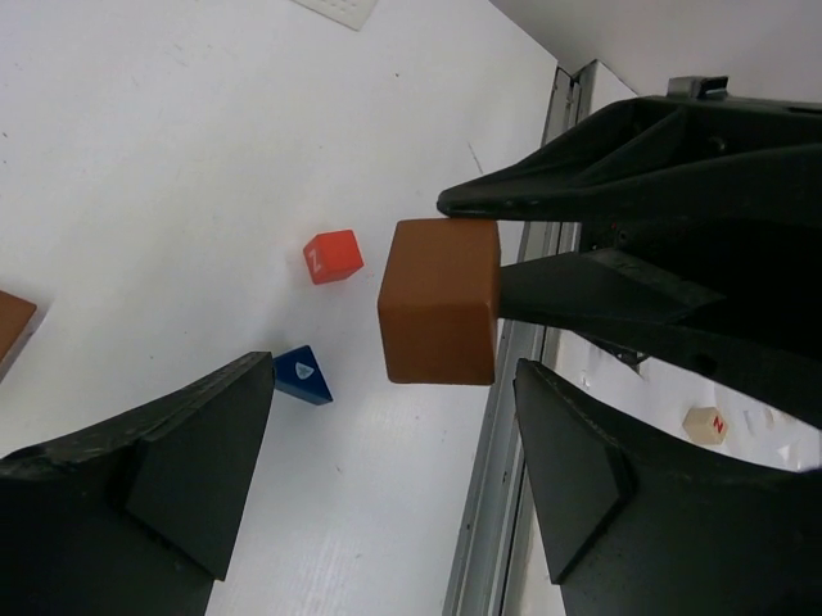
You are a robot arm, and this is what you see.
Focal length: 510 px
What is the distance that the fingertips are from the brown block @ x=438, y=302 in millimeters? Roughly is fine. Estimated at 31 mm.
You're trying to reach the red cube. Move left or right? I'm going with left.
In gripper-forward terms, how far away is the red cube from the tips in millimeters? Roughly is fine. Still 173 mm.
